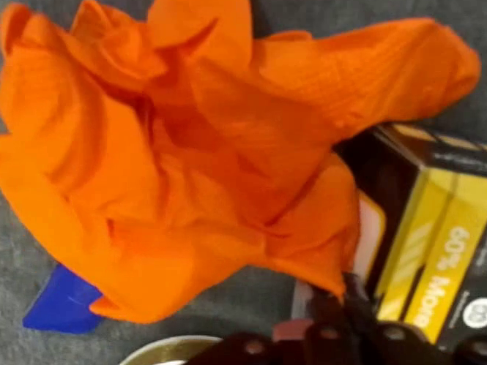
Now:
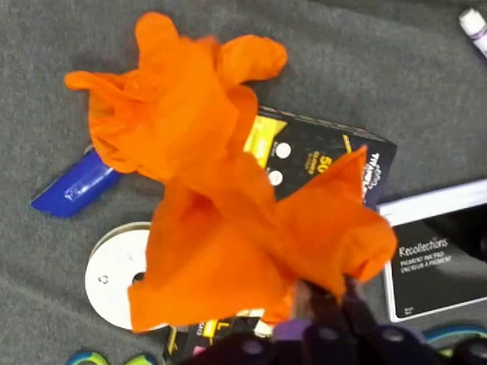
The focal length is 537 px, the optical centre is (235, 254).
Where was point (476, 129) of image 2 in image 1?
out of view
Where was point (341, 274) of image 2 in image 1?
moved
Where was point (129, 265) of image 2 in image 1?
out of view
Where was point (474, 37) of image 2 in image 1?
out of view
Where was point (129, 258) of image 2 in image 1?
out of view
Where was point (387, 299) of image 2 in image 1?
out of view
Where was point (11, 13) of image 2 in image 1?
out of view
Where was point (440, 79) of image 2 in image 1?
out of view
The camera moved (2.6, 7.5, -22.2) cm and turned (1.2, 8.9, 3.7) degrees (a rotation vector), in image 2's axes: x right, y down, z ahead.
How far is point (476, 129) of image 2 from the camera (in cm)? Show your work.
Match in image 1: out of view, so can't triangulate
Depth ≈ 47.6 cm
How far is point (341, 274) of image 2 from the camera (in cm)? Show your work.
Match in image 1: it moved, so can't triangulate
Depth ≈ 15.5 cm
